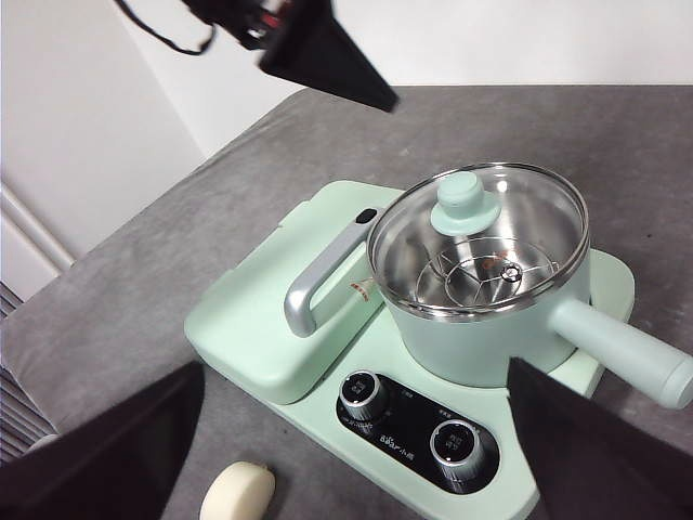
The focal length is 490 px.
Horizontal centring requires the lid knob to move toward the left.
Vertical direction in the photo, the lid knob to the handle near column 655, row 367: down.
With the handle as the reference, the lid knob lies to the left in the picture.
